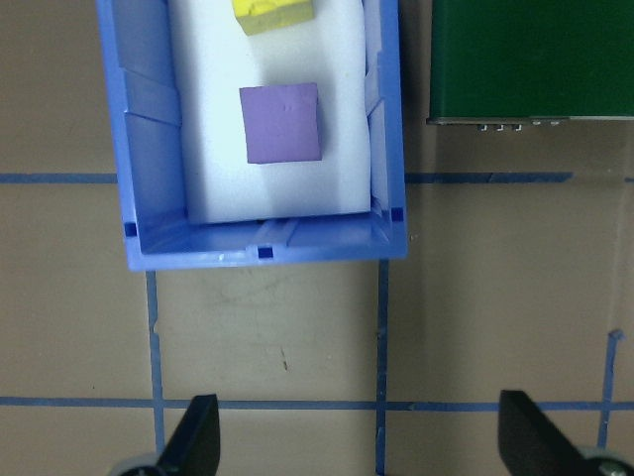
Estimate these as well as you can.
- How wide does the purple block at (283,122) measure (centimetres)? Use a full sentence.
- A gripper closing on the purple block at (283,122) needs an opening of about 5.1 centimeters.
- Tell me how far into the scene the purple block at (283,122) sits, measured from the camera. I need it in centimetres. Use a full sentence.
- The purple block at (283,122) sits 31.9 centimeters from the camera.
